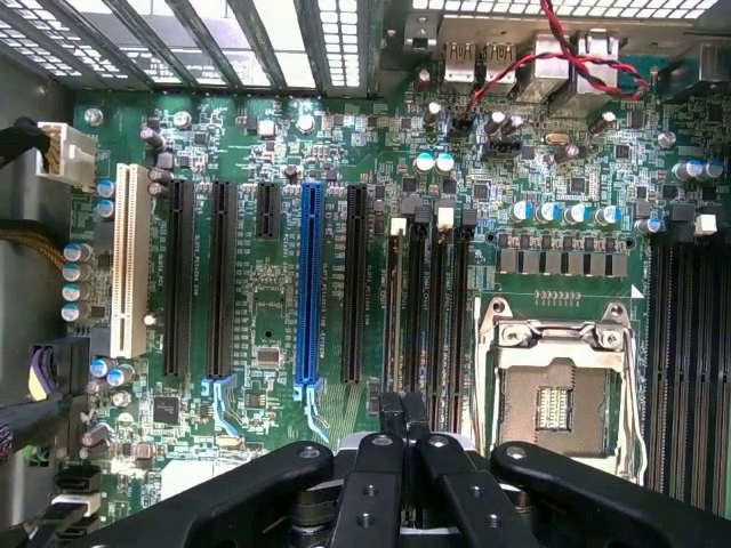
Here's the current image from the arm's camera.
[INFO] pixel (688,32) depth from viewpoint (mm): 180
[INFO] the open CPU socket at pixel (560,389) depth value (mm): 209
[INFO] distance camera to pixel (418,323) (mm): 206
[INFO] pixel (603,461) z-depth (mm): 206
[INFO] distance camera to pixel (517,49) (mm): 195
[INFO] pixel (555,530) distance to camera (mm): 95
